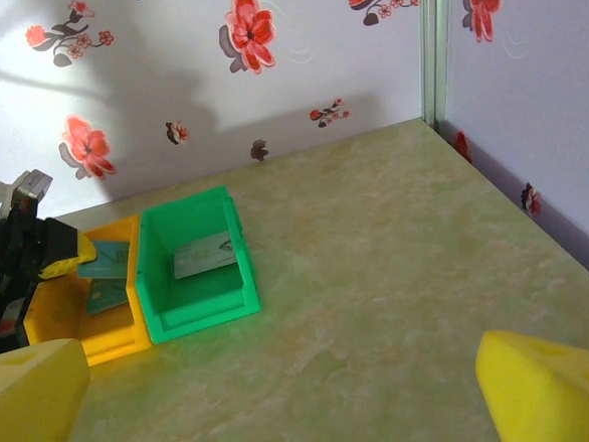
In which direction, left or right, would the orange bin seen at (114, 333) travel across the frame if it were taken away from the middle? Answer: Left.
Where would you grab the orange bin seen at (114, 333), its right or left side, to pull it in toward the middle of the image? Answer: Right.
